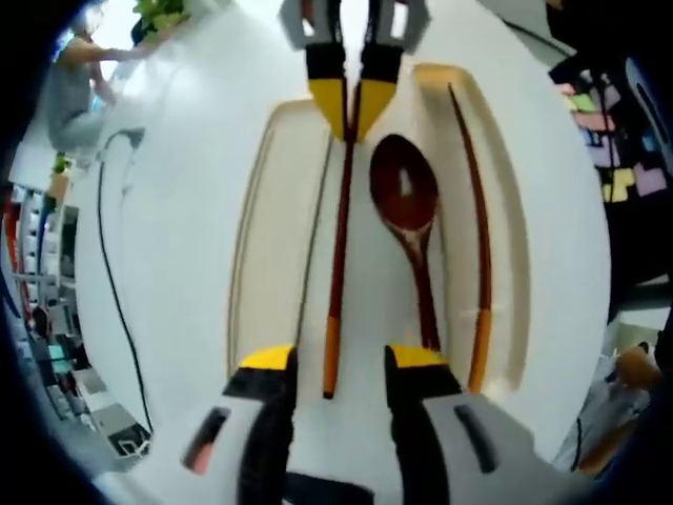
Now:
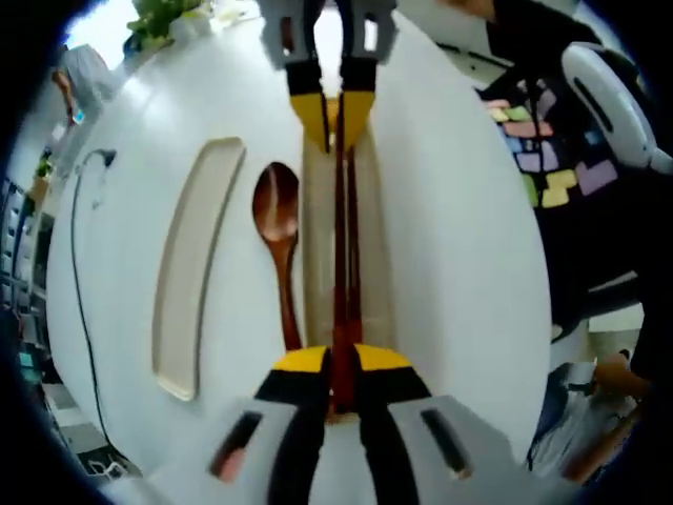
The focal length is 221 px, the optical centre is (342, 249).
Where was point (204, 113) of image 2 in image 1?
[261, 73]
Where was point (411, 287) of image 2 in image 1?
[527, 281]
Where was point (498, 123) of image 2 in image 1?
[571, 111]
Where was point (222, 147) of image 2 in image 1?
[299, 111]
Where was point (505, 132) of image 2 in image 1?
[576, 121]
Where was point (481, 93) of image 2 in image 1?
[551, 75]
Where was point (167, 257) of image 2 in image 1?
[242, 248]
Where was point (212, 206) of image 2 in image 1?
[305, 183]
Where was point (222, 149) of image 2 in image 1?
[299, 113]
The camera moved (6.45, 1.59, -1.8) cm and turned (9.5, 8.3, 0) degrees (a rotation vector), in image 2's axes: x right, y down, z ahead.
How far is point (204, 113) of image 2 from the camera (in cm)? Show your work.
Same point in image 1: (261, 73)
Lens distortion: too large to triangulate
Depth ~ 19.9 cm
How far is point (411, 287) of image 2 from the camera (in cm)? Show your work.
Same point in image 1: (527, 281)
Lens distortion: too large to triangulate
Depth ~ 14.1 cm
